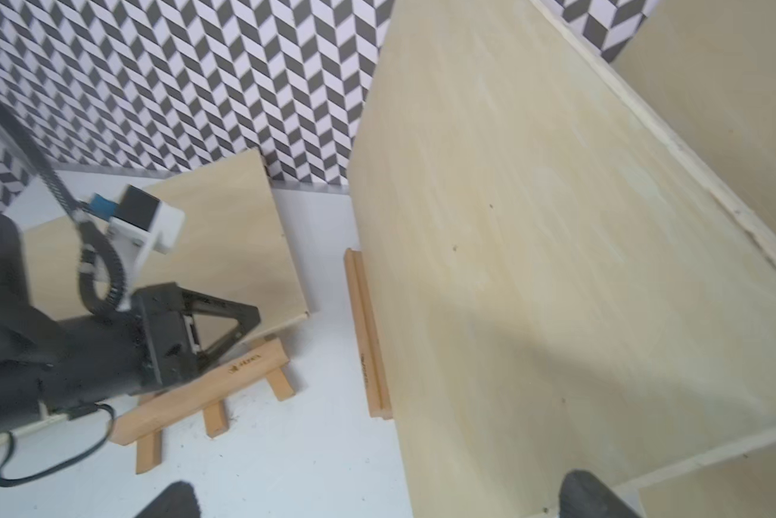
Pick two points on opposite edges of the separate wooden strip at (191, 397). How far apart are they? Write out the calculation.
Actual size ≈ 20.2 cm
Endpoints: (109, 438), (284, 351)
Apparent size = √((284 - 109)² + (438 - 351)²) = 195 px
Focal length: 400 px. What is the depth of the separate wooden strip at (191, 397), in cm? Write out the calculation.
Depth = focal length · actual size / apparent size = 400 · 20.2 / 195 = 41.4 cm
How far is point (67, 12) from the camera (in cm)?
52.8
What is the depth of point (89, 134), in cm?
68.9
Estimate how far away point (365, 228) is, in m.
0.498
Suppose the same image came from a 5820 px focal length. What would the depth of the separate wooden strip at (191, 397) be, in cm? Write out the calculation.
Depth = focal length · actual size / apparent size = 5820 · 20.2 / 195 = 602.9 cm
